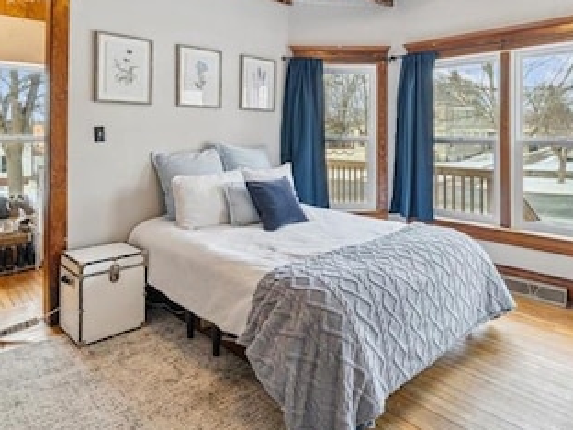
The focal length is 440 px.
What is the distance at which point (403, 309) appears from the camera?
7.01 feet

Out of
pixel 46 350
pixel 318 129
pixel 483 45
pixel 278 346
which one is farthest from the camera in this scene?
pixel 318 129

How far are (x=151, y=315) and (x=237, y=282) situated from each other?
1.25m

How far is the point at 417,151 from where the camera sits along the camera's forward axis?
3903 millimetres

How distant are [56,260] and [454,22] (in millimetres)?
3589

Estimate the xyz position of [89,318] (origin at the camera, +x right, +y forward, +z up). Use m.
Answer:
(-1.17, 2.90, -0.59)

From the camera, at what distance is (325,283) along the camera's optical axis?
1.99 m

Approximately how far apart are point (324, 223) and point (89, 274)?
1518 millimetres

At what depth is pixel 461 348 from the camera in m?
2.77

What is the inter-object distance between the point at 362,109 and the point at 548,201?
1.84 meters

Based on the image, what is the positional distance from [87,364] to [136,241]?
0.84 m

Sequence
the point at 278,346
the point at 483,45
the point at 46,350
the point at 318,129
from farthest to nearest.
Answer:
the point at 318,129, the point at 483,45, the point at 46,350, the point at 278,346

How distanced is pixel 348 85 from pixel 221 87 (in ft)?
4.30

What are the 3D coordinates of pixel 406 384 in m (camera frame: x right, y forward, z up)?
(0.64, 2.43, -0.85)

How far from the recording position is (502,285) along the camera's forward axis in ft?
9.34

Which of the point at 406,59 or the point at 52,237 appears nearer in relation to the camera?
the point at 52,237

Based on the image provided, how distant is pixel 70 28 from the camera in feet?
9.63

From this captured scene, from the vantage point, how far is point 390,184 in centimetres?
423

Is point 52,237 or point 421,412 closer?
point 421,412

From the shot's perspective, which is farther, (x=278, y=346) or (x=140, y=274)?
(x=140, y=274)

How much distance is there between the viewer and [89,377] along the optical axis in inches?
102

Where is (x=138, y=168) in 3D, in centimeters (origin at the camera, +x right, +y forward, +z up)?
(-110, 341, 38)

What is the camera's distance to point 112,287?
2968 millimetres
